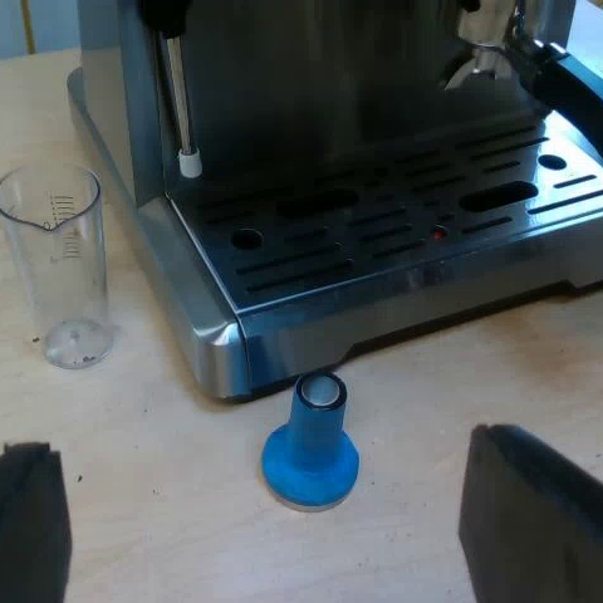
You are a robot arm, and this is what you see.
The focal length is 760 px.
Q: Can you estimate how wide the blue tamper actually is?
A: 4.5 centimetres
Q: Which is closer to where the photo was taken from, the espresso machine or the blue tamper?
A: The blue tamper is closest.
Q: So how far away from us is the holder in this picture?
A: About 37.5 centimetres.
